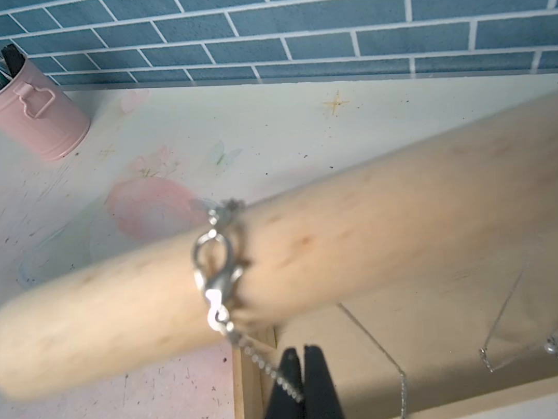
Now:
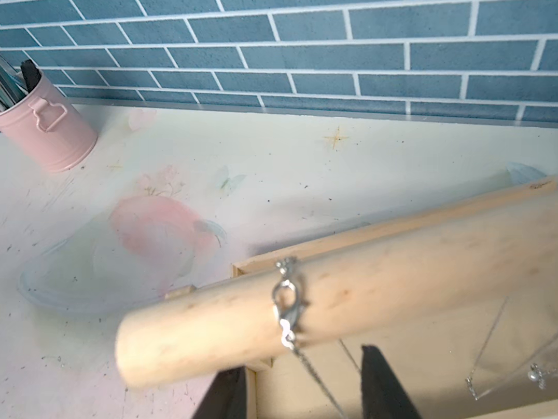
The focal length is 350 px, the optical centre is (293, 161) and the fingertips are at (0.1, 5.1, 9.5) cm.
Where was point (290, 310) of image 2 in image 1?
[219, 274]
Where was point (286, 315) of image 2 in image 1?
[214, 282]
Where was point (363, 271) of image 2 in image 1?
[332, 206]
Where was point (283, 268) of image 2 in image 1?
[217, 215]
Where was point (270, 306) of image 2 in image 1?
[191, 271]
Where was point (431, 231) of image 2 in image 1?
[435, 140]
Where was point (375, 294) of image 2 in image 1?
[350, 239]
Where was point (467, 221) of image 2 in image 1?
[491, 120]
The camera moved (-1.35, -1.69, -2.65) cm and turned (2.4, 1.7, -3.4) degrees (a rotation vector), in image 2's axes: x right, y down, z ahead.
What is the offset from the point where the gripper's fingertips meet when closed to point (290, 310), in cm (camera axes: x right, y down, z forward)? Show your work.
In image 1: (219, 274)
Lens distortion: small
With the camera's turn undone = (219, 274) rotated by (-2.4, -1.7, 3.4) degrees = (200, 286)
Disparity in x = 200 − 290 = -90 px
Pixels from centre = 200 − 293 = -93 px
Depth = (focal length × move right − pixels from centre × move ahead) / disparity = (350 × (-1.35) − (-93) × (-2.65)) / (-90) = (-472.5 − 246.45) / (-90) = -718.95 / (-90) = 8.0 cm
Right of the camera ≈ -0.1 cm
Down from the camera ≈ 3.2 cm
Offset = (right, down, depth) − fingertips = (-0.1, 3.2, 8.0) − (0.1, 5.1, 9.5) = (-0.2, -1.9, -1.5) cm
Is that point where the fingertips would close? no
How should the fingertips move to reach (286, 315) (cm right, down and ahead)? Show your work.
In image 1: (214, 282)
Lens distortion: small
With the camera's turn undone = (214, 282) rotated by (-2.4, -1.7, 3.4) degrees = (194, 294)
Disparity in x = 194 − 286 = -92 px
Pixels from centre = 194 − 293 = -99 px
Depth = (focal length × move right − pixels from centre × move ahead) / disparity = (350 × (-1.35) − (-99) × (-2.65)) / (-92) = (-472.5 − 262.35) / (-92) = -734.85 / (-92) = 8.0 cm
Right of the camera ≈ -0.2 cm
Down from the camera ≈ 3.3 cm
Offset = (right, down, depth) − fingertips = (-0.2, 3.3, 8.0) − (0.1, 5.1, 9.5) = (-0.3, -1.8, -1.5) cm
Is that point where the fingertips would close? no
